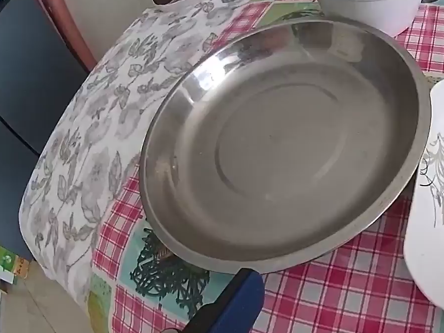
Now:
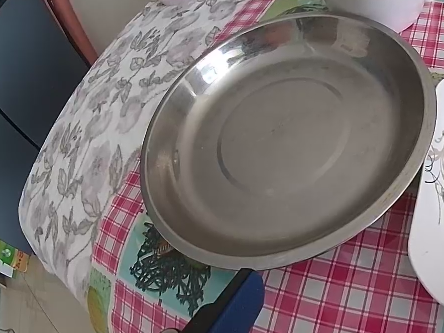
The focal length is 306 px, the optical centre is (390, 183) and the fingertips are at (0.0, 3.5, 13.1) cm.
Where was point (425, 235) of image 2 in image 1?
[421, 237]
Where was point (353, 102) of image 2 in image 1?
[350, 107]
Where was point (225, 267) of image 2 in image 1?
[224, 271]
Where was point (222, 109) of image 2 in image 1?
[220, 115]
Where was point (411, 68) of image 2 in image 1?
[406, 73]
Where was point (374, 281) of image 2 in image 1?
[371, 284]
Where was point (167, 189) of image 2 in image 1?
[165, 195]
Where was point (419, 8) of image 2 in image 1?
[414, 12]
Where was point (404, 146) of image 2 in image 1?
[400, 150]
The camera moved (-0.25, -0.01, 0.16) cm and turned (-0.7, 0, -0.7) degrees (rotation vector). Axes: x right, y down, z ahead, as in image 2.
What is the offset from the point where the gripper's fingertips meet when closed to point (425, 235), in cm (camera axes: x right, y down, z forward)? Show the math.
Same point in image 1: (421, 237)
Lens distortion: small
Corrected for the turn = (421, 237) rotated by (0.7, 0, 0.7) degrees = (420, 234)
Parallax in x = 420 - 425 = -5 px, too small to triangulate
Depth by eye ~ 16.2 cm
Right of the camera = (x - centre x) * depth / focal length = (425 - 390) * 16.2 / 306 = 1.9 cm
Down from the camera = (y - centre y) * depth / focal length = (235 - 183) * 16.2 / 306 = 2.8 cm
Offset = (right, down, depth) - fingertips = (1.9, 2.8, 16.2) - (0.0, 3.5, 13.1) = (1.9, -0.7, 3.1) cm
Is that point where the fingertips would close? no
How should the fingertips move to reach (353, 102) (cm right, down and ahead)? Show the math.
Same point in image 1: (350, 107)
Lens distortion: small
Corrected for the turn = (350, 107) rotated by (0.7, 0, 0.7) degrees = (351, 103)
Parallax in x = 351 - 353 = -2 px, too small to triangulate
Depth by eye ~ 23.9 cm
Right of the camera ~ -3.0 cm
Down from the camera ~ -6.5 cm
Offset = (right, down, depth) - fingertips = (-3.0, -6.5, 23.9) - (0.0, 3.5, 13.1) = (-3.0, -10.0, 10.8) cm
Is that point where the fingertips would close? no
